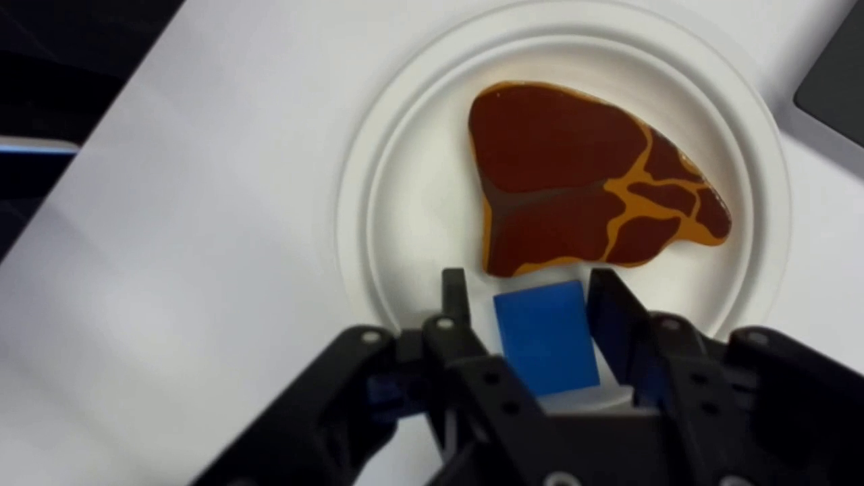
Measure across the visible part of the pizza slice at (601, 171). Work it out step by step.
Actual size ≈ 7.5 cm
Opposite edges: (480, 182), (693, 163)
Apparent size = √((693 - 480)² + (182 - 163)²) = 214 px
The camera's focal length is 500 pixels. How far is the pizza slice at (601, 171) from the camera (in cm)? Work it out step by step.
Distance from the camera = focal length × actual size / apparent size = 500 × 7.5 / 214 = 17.5 cm
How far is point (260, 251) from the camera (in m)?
0.19
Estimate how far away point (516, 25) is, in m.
0.17
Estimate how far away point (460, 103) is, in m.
0.18
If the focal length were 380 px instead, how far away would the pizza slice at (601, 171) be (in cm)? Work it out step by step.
Distance from the camera = focal length × actual size / apparent size = 380 × 7.5 / 214 = 13.3 cm
